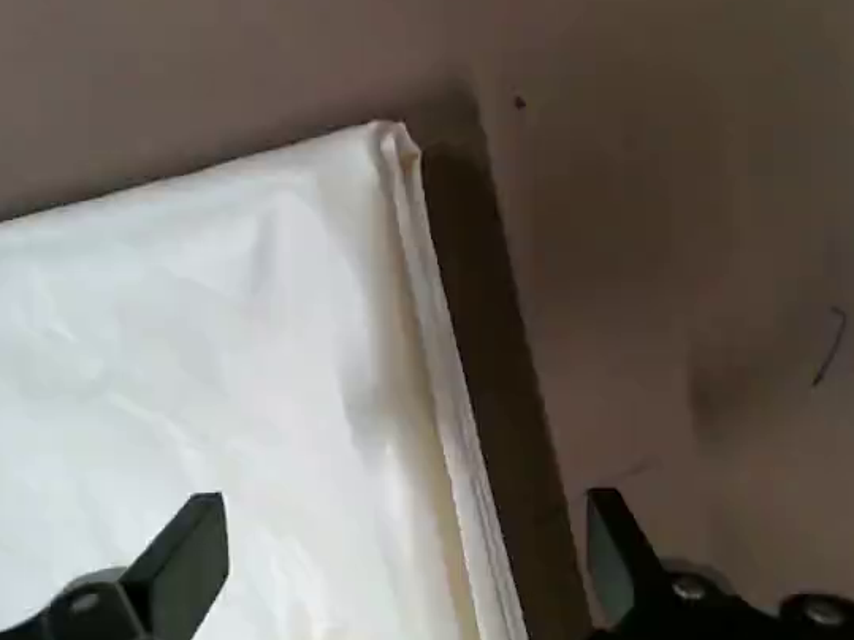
Find: distance between gripper tips and the fabric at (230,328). [centimetres] 8.4 centimeters
